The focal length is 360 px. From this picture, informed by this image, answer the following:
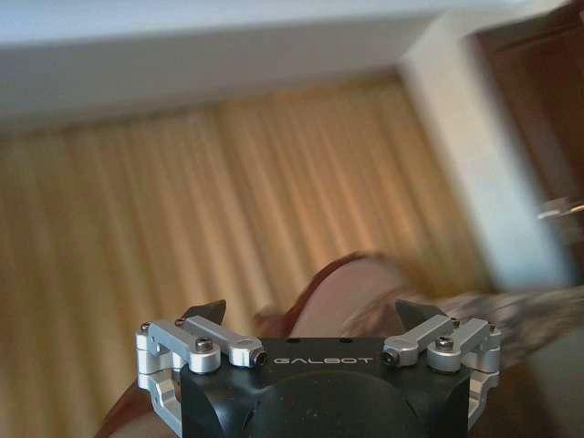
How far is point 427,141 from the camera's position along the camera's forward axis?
2.290 m

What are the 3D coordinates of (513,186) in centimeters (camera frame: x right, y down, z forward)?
(103.1, -17.3, 167.6)

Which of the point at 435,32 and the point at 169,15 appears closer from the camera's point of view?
the point at 169,15

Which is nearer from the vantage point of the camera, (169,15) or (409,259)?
(169,15)

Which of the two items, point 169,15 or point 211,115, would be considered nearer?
point 169,15

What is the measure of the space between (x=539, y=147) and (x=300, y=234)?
47.18 inches

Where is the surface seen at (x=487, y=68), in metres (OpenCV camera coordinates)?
(0.888, -0.707, 1.632)

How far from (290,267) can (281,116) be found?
89.0 centimetres

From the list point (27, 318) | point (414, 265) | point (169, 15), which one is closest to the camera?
point (169, 15)

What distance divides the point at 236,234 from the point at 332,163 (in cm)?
72.0

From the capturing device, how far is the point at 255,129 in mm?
2049

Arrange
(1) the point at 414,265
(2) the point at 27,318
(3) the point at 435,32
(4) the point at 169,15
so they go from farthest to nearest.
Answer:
(1) the point at 414,265
(3) the point at 435,32
(2) the point at 27,318
(4) the point at 169,15

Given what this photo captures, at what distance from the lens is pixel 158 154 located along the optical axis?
6.100 ft

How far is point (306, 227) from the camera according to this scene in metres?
2.001

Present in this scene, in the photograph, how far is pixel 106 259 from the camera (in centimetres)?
167.0

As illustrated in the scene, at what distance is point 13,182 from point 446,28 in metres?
2.177

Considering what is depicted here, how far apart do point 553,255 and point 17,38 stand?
220.5 centimetres

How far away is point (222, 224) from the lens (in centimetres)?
186.2

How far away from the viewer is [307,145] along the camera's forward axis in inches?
83.59

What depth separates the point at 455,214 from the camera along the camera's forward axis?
2.184m

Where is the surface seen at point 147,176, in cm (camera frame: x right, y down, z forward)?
(-74.1, -23.7, 181.6)

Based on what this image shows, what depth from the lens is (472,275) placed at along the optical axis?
2.142m

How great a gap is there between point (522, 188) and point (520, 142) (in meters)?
0.207
